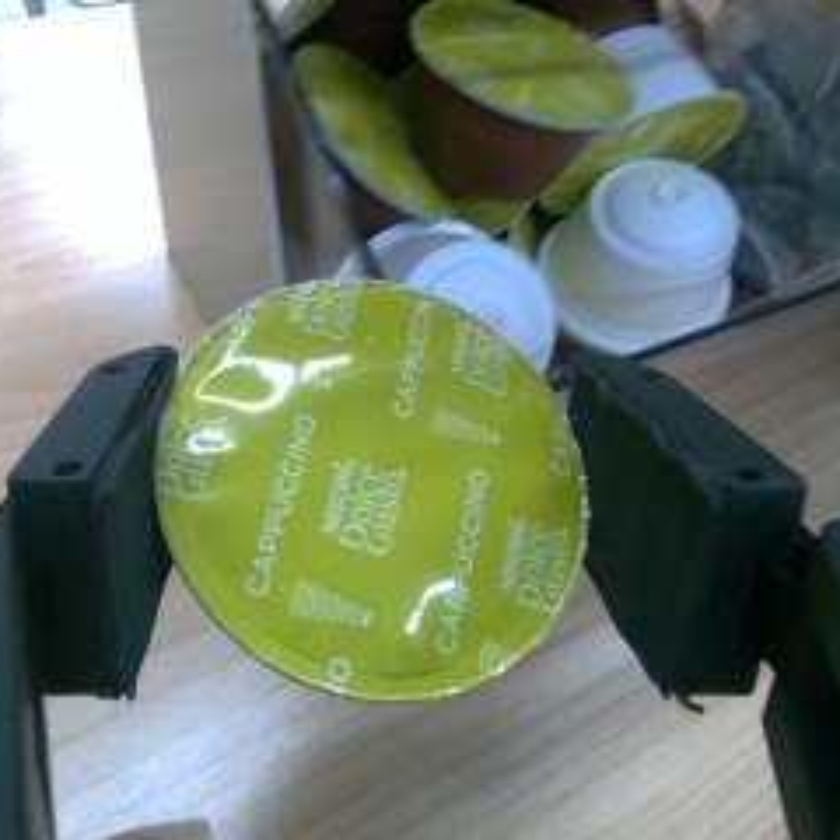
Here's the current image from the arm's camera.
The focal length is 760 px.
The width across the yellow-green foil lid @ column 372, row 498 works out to 4.7 cm.
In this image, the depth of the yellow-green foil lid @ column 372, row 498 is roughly 8.1 cm.
